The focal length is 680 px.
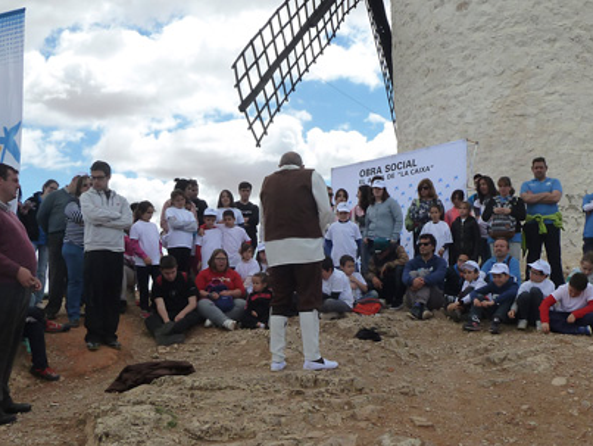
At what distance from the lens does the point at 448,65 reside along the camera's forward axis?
12.8 meters

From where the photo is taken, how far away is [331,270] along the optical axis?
350 inches

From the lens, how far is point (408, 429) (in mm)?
4540

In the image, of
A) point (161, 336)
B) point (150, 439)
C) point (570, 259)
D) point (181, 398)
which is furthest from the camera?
point (570, 259)

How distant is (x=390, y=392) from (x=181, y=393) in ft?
5.31

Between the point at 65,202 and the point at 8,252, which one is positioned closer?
the point at 8,252

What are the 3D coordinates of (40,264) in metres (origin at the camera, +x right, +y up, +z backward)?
(-3.51, -0.57, -9.48)

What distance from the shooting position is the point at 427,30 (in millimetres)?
13273

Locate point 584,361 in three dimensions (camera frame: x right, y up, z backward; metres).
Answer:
(2.52, -1.21, -5.87)

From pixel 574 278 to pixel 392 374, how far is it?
245 centimetres

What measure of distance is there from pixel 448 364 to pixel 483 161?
657 cm

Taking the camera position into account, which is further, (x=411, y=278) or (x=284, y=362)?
(x=411, y=278)

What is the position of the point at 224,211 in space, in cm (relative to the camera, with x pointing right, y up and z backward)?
(-100, 16, -959)

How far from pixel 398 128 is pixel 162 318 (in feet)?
25.1

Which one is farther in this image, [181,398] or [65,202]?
[65,202]

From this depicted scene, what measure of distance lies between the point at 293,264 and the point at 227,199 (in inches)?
196

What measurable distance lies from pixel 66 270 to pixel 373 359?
4018mm

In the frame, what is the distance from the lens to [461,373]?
240 inches

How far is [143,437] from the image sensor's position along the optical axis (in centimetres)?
429

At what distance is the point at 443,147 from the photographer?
10.8 meters

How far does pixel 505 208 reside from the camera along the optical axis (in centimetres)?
841

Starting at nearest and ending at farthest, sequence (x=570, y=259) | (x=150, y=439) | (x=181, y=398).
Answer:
1. (x=150, y=439)
2. (x=181, y=398)
3. (x=570, y=259)

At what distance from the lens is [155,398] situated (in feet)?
16.5
